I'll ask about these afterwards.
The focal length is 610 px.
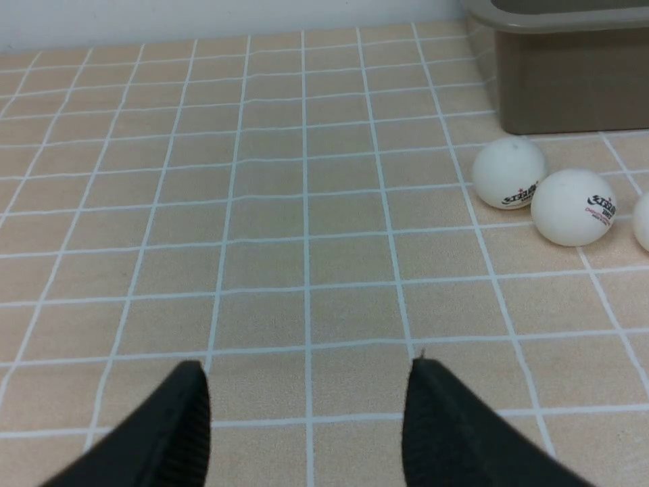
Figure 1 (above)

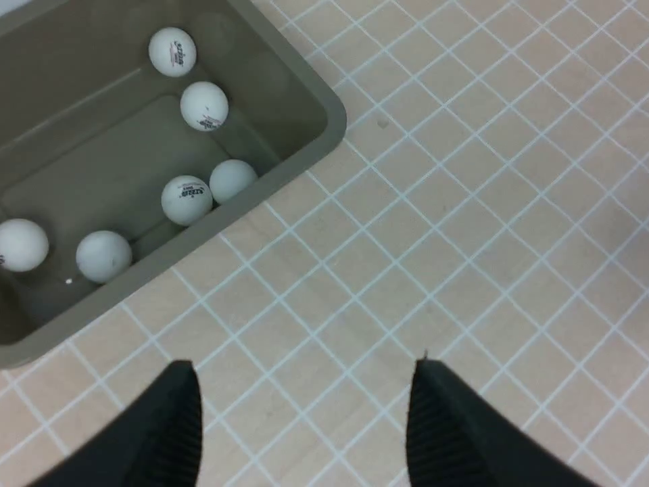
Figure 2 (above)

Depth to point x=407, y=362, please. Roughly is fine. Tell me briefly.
About 0.48 metres.
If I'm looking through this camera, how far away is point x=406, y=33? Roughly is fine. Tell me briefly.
0.59 metres from the camera.
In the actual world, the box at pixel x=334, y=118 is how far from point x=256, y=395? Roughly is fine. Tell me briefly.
Straight line: 0.21 metres.
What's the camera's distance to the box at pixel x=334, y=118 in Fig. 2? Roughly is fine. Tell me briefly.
About 0.44 metres.
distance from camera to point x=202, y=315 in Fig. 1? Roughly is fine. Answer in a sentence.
I'd say 0.31 metres.
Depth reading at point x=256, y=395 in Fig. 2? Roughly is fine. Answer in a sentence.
Its depth is about 0.45 metres.
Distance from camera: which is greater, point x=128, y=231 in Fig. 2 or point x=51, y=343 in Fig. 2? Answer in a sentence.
It would be point x=128, y=231 in Fig. 2.
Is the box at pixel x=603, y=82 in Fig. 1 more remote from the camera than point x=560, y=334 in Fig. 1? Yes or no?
yes
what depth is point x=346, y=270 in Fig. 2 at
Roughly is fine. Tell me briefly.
Estimated at 0.50 metres.
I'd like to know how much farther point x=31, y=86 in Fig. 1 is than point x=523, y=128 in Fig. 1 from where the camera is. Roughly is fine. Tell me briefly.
Approximately 0.10 metres.
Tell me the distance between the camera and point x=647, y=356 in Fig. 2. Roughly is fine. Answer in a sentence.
Its depth is about 0.50 metres.
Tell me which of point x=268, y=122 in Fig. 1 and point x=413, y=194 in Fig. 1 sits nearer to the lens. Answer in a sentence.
The nearer one is point x=413, y=194 in Fig. 1.
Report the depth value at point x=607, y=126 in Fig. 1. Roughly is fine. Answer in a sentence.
I'd say 0.40 metres.
